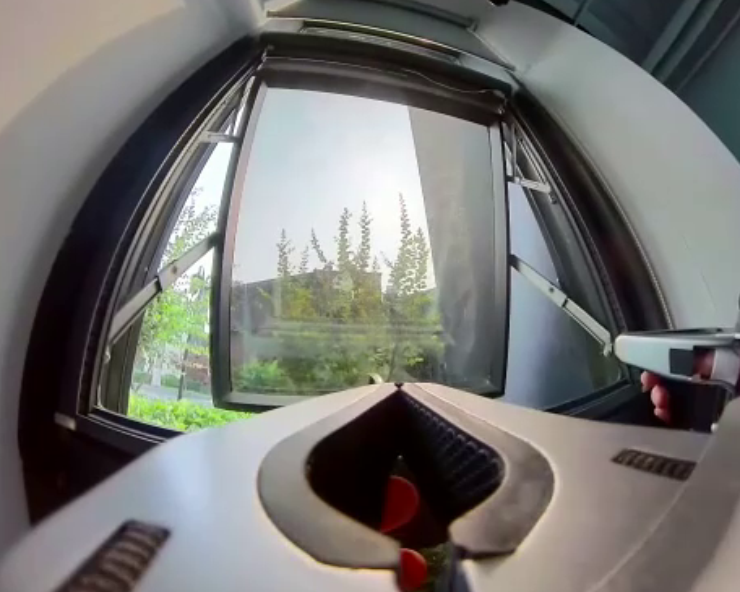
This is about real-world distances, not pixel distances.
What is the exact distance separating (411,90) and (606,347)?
2.348 feet

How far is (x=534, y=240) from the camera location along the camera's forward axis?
490 mm

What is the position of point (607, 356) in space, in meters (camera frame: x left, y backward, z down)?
(-0.395, -0.305, 0.118)

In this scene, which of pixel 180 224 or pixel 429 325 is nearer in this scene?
pixel 180 224

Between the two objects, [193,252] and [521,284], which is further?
[521,284]

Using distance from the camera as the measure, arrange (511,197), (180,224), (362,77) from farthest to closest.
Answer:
(511,197) → (362,77) → (180,224)

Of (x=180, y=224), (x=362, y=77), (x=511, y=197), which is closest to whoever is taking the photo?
(x=180, y=224)

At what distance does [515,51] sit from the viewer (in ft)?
1.563

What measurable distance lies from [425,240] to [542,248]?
279 mm

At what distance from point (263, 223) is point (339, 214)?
170 millimetres

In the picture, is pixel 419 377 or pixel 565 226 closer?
pixel 565 226

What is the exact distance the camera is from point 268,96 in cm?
48.9

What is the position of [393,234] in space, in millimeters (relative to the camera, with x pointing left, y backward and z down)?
(-54, -560, -144)

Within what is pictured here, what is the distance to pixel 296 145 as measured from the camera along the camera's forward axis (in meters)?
0.512

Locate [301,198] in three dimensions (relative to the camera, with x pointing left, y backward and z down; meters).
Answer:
(0.160, -0.523, -0.215)

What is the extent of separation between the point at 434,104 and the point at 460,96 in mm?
74

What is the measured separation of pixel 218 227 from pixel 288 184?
0.179m

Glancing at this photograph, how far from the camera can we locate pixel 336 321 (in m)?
0.550

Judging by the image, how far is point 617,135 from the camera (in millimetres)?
263

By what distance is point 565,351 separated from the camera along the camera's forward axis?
41.2cm

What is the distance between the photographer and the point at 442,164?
56.7 centimetres

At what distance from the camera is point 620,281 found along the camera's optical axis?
281 mm

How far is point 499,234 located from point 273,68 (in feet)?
2.340
